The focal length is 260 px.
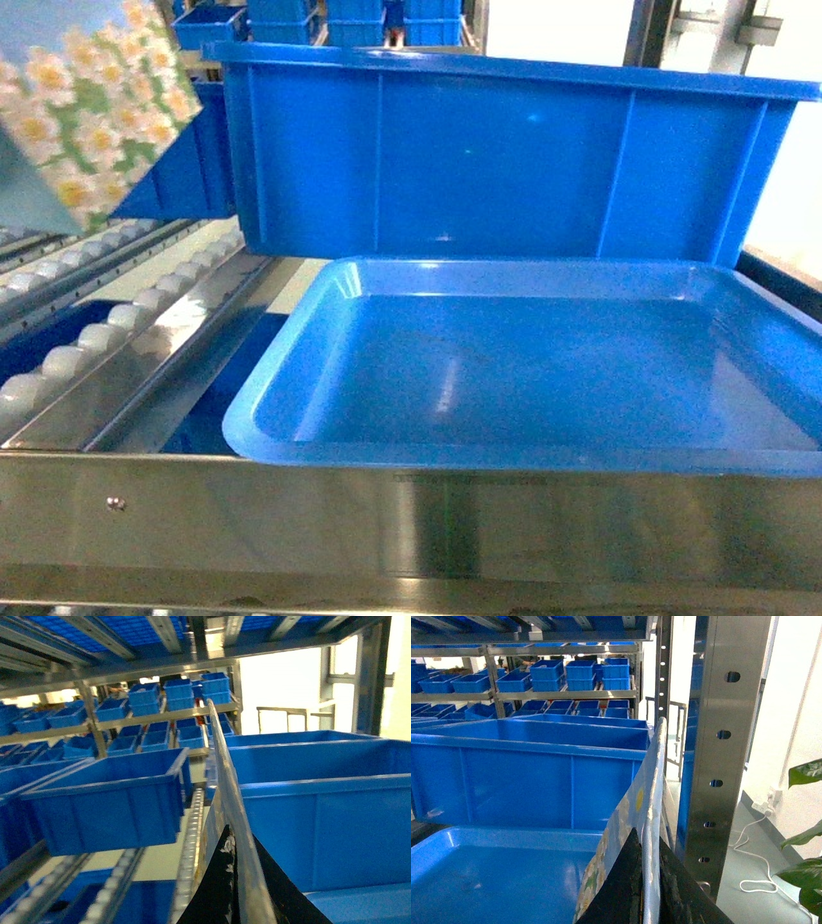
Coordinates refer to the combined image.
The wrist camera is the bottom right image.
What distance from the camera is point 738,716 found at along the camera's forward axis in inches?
8.68

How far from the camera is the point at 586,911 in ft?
0.201

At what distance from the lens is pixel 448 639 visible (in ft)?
3.011

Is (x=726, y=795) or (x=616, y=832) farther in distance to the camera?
(x=726, y=795)

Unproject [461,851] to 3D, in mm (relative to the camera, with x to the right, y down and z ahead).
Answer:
(-266, 127, 426)

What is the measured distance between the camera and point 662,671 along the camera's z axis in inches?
32.39

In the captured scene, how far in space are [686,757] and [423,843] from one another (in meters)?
0.418

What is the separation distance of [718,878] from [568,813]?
257 mm

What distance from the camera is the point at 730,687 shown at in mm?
211

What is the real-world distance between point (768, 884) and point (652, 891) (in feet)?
4.788

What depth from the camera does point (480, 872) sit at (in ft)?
1.247

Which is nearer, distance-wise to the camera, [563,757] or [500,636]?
[563,757]

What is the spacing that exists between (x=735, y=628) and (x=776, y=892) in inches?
54.18

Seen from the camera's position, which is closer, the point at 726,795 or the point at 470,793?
the point at 726,795

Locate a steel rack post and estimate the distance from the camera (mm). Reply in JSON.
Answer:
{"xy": [726, 744], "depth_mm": 232}

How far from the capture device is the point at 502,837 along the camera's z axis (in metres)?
0.445

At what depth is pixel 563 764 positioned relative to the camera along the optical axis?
1.385 feet

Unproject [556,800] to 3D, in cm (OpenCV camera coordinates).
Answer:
(-11.1, 4.3, 44.1)
